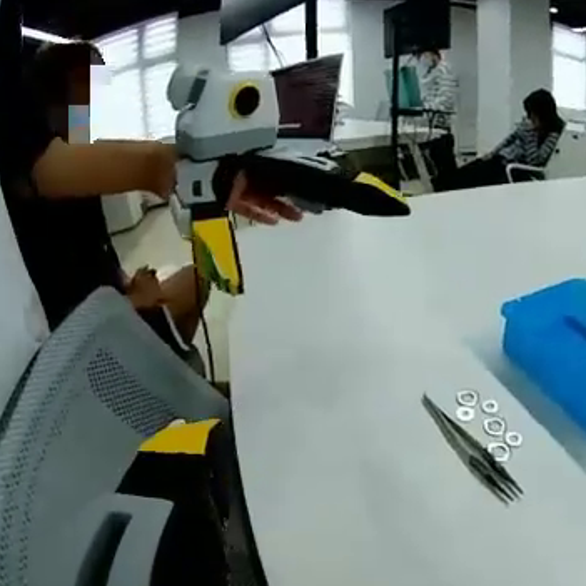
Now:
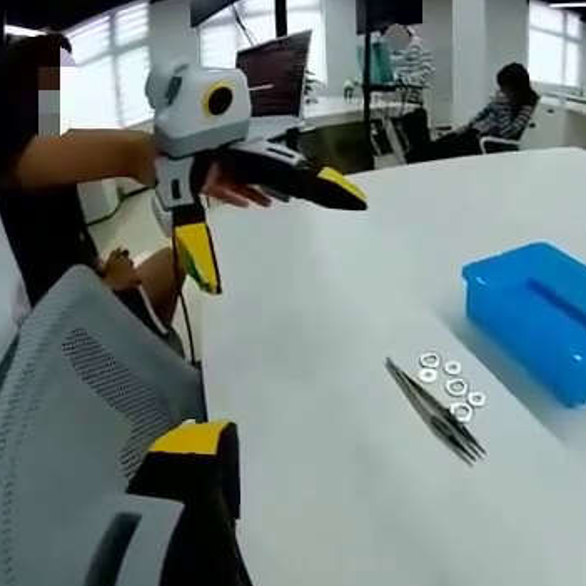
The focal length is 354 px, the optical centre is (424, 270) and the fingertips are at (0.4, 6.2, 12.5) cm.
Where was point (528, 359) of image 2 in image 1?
[564, 398]
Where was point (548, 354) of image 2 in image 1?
[584, 393]
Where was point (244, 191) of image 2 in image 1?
[272, 205]
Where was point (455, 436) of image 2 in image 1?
[492, 475]
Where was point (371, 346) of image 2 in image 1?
[406, 381]
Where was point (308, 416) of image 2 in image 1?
[340, 449]
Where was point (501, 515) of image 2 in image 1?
[534, 552]
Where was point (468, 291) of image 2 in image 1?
[505, 328]
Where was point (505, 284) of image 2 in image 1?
[542, 321]
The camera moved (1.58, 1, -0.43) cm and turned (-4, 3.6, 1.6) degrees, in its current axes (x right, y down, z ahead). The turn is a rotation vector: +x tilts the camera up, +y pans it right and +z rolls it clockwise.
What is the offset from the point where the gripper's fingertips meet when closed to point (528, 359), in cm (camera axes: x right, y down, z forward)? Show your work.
In image 1: (564, 398)
Lens distortion: too large to triangulate
Depth by eye ≈ 28.8 cm
Right of the camera ≈ 8.9 cm
Down from the camera ≈ 7.7 cm
From the fingertips = (right, down, depth) − fingertips = (8.9, 7.7, 28.8) − (0.4, 6.2, 12.5) = (8.5, 1.5, 16.3) cm
Is that point where the fingertips would close? no
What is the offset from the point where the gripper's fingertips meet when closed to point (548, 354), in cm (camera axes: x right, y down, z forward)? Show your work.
In image 1: (584, 393)
Lens distortion: too large to triangulate
Depth by eye ≈ 26.3 cm
Right of the camera ≈ 9.8 cm
Down from the camera ≈ 6.7 cm
From the fingertips = (right, down, depth) − fingertips = (9.8, 6.7, 26.3) − (0.4, 6.2, 12.5) = (9.4, 0.5, 13.8) cm
Is that point where the fingertips would close? no
